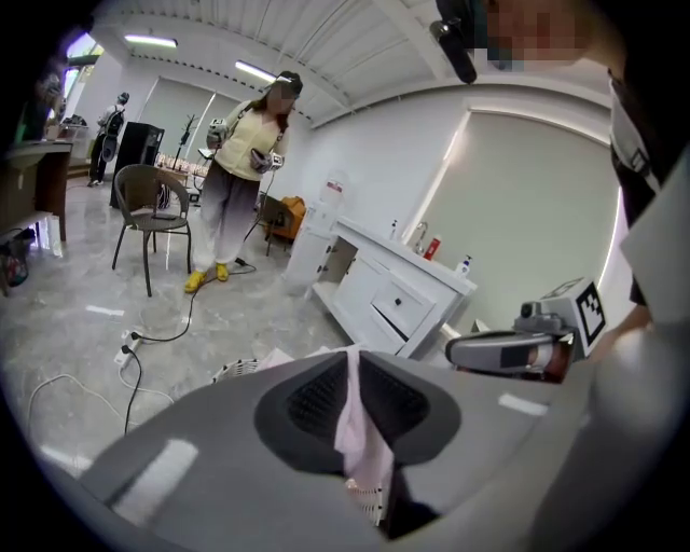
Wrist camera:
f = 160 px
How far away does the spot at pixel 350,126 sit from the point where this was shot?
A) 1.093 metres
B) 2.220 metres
B
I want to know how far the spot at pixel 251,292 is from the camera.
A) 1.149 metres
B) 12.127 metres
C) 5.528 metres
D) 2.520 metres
A
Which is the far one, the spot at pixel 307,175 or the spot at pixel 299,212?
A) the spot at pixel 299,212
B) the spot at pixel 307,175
B
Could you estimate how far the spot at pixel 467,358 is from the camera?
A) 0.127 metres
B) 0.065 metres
A
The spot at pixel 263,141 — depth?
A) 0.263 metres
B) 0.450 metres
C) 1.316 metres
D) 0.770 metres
D
